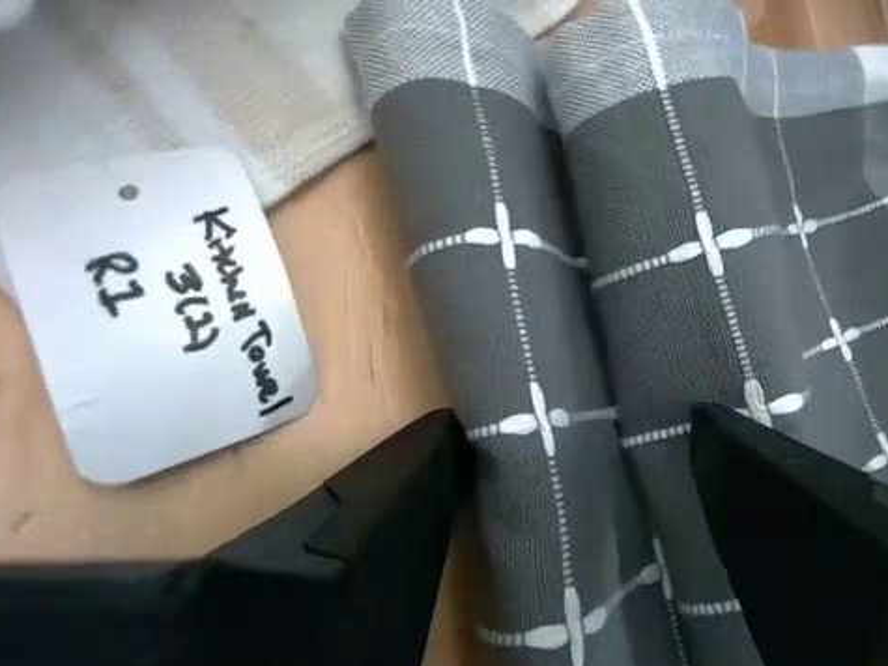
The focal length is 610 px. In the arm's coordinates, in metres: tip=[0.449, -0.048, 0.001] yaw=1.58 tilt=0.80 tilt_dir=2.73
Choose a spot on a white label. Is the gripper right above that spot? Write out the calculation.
White label: at (146, 268)
Spot straight below the gripper: (573, 437)
Error right in the image ≈ -0.071 m
Error up in the image ≈ 0.019 m
Image right, in the arm's axes = (cos(yaw), sin(yaw)) = (cos(1.58), sin(1.58)) = (-0.009, 1.000)
Image up, in the arm's axes = (-sin(yaw), cos(yaw)) = (-1.000, -0.009)
Move = error right * image right + error up * image up = -0.071 * (-0.009, 1.000) + 0.019 * (-1.000, -0.009) = (-0.018, -0.071) m
Target = tip + move = (0.449, -0.048) + (-0.018, -0.071) = (0.431, -0.119) m
Length of the move = sqrt((-0.018)^2 + (-0.071)^2) = 0.073 m
Lined up (within 0.02 m)? 0.073 >= 0.02, so no
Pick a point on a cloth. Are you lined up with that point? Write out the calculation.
Cloth: at (707, 221)
Spot straight below the gripper: (573, 437)
Error right in the image ≈ 0.013 m
Error up in the image ≈ 0.034 m
Image right, in the arm's axes = (cos(yaw), sin(yaw)) = (cos(1.58), sin(1.58)) = (-0.009, 1.000)
Image up, in the arm's axes = (-sin(yaw), cos(yaw)) = (-1.000, -0.009)
Move = error right * image right + error up * image up = 0.013 * (-0.009, 1.000) + 0.034 * (-1.000, -0.009) = (-0.034, 0.013) m
Target = tip + move = (0.449, -0.048) + (-0.034, 0.013) = (0.415, -0.035) m
Length of the move = sqrt((-0.034)^2 + 0.013^2) = 0.036 m
Lined up (within 0.02 m)? 0.036 >= 0.02, so no
